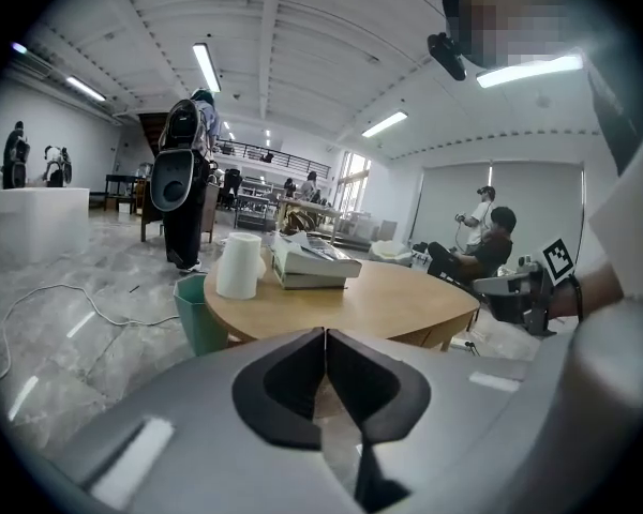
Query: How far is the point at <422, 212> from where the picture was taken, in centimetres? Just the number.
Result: 366
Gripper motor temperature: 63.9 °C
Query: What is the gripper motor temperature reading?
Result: 63.9 °C
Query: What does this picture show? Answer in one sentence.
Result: A gripper with dark jaws points toward a round wooden table holding a stack of books and a white roll, with people in a large room behind it.
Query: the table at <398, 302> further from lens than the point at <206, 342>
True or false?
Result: false
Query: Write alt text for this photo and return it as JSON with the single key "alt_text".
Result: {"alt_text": "Wide-angle view from a gripper facing a round wooden table with books and a white roll, in a large bright room with several people."}
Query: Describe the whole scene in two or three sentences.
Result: This is a fisheye view of a large, bright indoor space with a shiny grey floor, white walls and ceiling lights. In front of the gripper is a round wooden table with books and a white roll on it, and a green bin stands beside it. Several people are standing or sitting around the room, with more tables and a railing in the background.
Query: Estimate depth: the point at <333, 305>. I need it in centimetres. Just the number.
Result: 31
